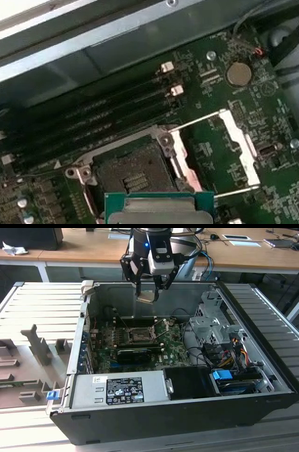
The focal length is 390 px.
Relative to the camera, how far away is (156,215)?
159mm

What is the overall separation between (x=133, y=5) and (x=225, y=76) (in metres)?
0.165

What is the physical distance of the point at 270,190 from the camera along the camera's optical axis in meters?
0.325

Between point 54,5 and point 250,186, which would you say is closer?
point 250,186

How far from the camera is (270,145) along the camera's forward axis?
31.6 cm

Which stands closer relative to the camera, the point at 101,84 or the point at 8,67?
the point at 8,67

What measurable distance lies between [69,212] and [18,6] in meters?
0.193

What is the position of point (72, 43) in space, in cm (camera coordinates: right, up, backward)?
(-3.6, 3.2, -17.9)

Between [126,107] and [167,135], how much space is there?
4.1 cm

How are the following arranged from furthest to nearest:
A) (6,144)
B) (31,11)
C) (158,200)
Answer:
(31,11), (6,144), (158,200)

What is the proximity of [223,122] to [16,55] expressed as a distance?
0.645 feet

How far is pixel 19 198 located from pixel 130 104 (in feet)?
0.389

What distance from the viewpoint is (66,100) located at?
32.5 cm

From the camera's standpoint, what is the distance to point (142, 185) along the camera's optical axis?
1.053 feet

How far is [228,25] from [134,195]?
0.679ft

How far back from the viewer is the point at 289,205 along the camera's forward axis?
1.065ft

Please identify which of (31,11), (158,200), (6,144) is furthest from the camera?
(31,11)

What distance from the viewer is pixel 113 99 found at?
12.79 inches

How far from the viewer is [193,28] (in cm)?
29.3

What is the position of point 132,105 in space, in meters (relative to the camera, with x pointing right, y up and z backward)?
(-0.014, 0.006, -0.325)

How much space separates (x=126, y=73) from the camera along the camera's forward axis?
0.326 metres

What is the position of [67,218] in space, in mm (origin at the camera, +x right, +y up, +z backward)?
(-67, -88, -321)
